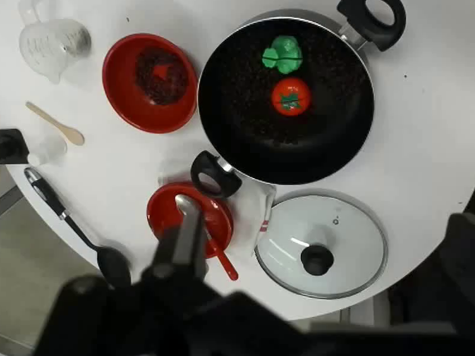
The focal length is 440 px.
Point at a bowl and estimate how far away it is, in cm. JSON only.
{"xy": [121, 90], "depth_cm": 72.5}
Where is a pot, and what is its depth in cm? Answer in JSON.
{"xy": [289, 152], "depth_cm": 70.6}
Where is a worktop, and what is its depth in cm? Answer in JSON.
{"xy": [420, 158], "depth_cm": 67.0}
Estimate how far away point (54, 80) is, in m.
0.783
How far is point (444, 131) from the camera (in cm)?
64.0
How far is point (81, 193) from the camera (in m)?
0.922
